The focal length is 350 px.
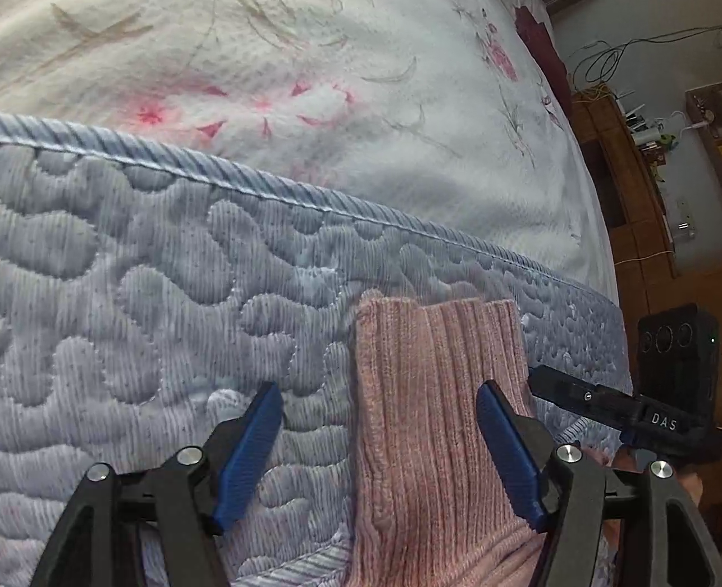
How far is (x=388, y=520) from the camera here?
0.119 metres

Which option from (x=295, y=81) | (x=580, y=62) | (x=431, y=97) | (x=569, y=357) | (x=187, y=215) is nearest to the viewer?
(x=187, y=215)

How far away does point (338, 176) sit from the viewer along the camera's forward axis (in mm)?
151

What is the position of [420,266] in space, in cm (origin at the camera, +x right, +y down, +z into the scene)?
(3.1, -1.4, 17.7)

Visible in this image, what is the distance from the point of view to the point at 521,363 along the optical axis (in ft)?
0.651

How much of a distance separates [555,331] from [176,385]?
299 millimetres

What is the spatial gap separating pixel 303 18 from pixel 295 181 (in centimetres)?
11.0

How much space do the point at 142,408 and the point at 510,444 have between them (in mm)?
107

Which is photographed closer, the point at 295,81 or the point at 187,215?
the point at 187,215

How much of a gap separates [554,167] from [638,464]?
1.311 ft

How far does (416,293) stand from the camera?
0.172 m

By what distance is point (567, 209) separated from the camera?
401 millimetres

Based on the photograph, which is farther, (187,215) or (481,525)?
(481,525)

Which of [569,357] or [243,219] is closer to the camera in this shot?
[243,219]

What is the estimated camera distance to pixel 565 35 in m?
1.140

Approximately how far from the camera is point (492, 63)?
0.349 meters

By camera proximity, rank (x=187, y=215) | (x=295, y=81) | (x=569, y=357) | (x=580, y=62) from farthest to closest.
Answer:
(x=580, y=62) > (x=569, y=357) > (x=295, y=81) > (x=187, y=215)

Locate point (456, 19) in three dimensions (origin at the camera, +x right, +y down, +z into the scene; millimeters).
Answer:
(108, -327, 302)

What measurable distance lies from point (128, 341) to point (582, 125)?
216.2 centimetres

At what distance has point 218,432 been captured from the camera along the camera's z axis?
85 mm

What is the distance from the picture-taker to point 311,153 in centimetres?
14.2

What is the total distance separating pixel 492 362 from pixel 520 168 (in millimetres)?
230

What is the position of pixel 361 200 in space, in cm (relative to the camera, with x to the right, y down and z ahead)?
(0.0, -4.4, 15.8)
